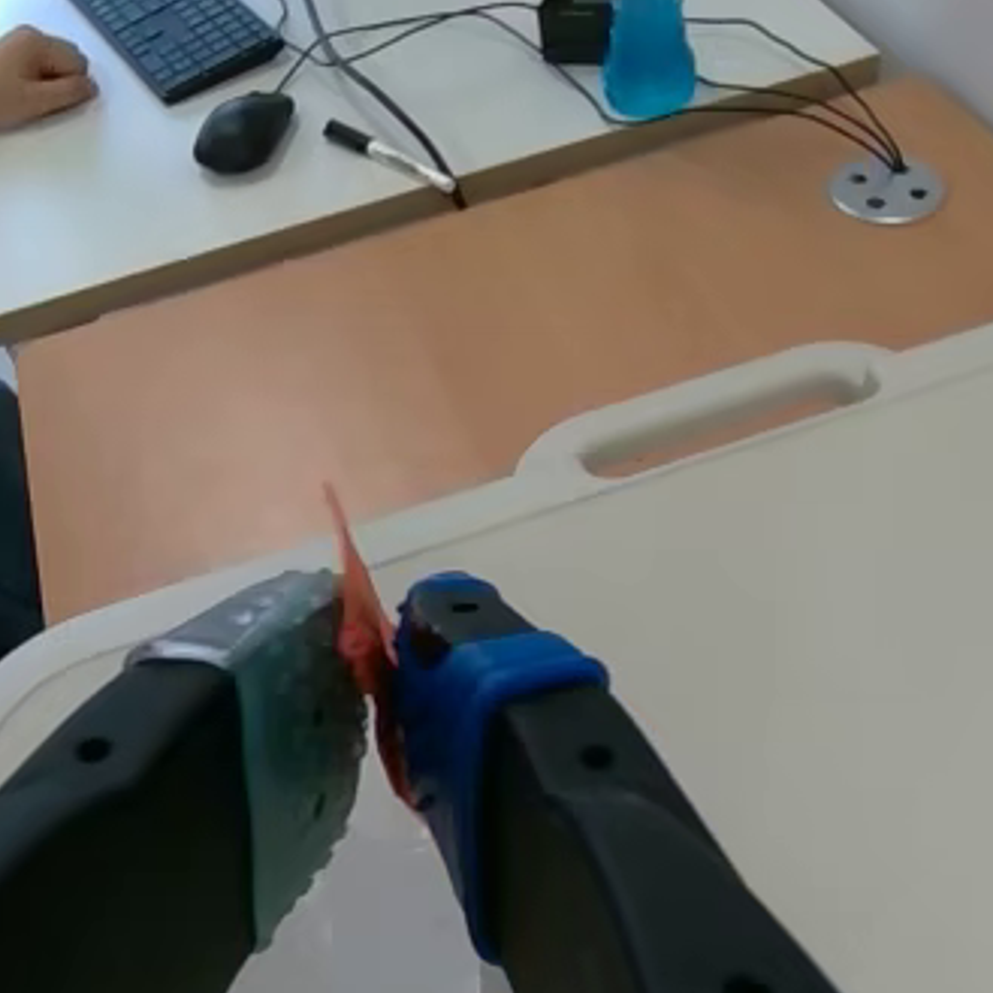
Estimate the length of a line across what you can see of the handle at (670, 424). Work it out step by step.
Actual size ≈ 13.3 cm
Edges: (522, 474), (886, 353)
Size in pixels = √((886 - 522)² + (474 - 353)²) = 384 px
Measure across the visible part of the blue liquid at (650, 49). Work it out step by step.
Actual size ≈ 5.7 cm
Edges: (611, 49), (689, 49)
Size in pixels = 689 - 611 = 78 px
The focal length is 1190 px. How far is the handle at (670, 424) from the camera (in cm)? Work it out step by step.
Distance = focal length × actual size / size in pixels = 1190 × 13.3 / 384 = 41.2 cm
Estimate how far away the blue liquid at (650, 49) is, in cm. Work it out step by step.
Distance = focal length × actual size / size in pixels = 1190 × 5.7 / 78 = 87.0 cm
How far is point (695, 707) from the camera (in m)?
0.324
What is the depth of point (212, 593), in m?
0.361
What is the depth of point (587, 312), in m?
0.754
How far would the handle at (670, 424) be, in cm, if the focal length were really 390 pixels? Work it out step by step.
Distance = focal length × actual size / size in pixels = 390 × 13.3 / 384 = 13.5 cm
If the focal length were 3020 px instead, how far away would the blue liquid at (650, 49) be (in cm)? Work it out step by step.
Distance = focal length × actual size / size in pixels = 3020 × 5.7 / 78 = 220.7 cm
